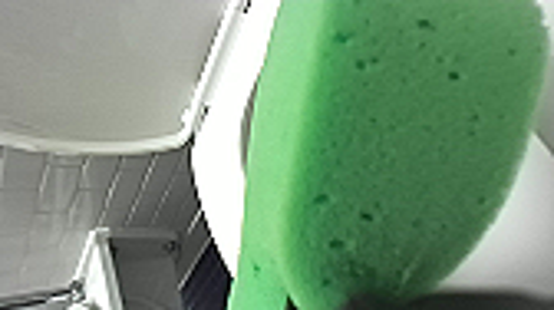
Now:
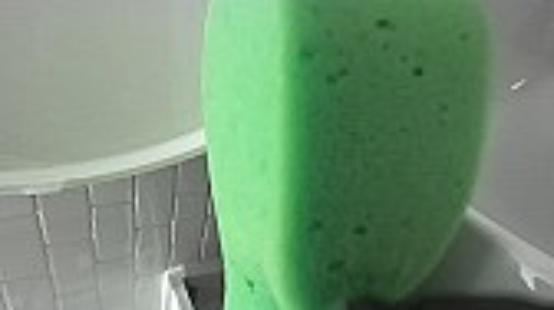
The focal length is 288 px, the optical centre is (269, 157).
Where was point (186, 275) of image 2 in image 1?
[110, 235]
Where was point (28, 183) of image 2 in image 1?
[60, 149]
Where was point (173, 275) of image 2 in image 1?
[99, 234]
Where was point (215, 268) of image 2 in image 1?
[139, 234]
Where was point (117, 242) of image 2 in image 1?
[59, 197]
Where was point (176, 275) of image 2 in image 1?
[102, 234]
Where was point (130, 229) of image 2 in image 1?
[73, 189]
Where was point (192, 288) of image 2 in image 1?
[114, 247]
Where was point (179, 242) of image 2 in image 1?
[112, 208]
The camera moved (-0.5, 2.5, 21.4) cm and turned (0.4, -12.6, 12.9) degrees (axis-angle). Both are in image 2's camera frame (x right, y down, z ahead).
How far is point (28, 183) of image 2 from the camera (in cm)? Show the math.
Match in image 1: (60, 149)
Lens distortion: small
With the camera's turn undone = (60, 149) rotated by (-0.4, 12.6, -12.9) degrees = (147, 187)
Parallax in x = 147 − 28 = 119 px
Pixels from centre = 147 − 269 = -122 px
Depth = (focal length × move right − pixels from centre × move ahead) / parallax = (288 × (-0.5) − (-122) × 21.4) / 119 = (-144 − (-2610.8)) / 119 = 2466.8 / 119 = 20.7 cm
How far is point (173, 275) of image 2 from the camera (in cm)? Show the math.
Match in image 1: (99, 234)
Lens distortion: small
With the camera's turn undone = (99, 234) rotated by (-0.4, 12.6, -12.9) degrees = (194, 255)
Parallax in x = 194 − 173 = 21 px
Pixels from centre = 194 − 269 = -75 px
Depth = (focal length × move right − pixels from centre × move ahead) / parallax = (288 × (-0.5) − (-75) × 21.4) / 21 = (-144 − (-1605)) / 21 = 1461 / 21 = 69.6 cm
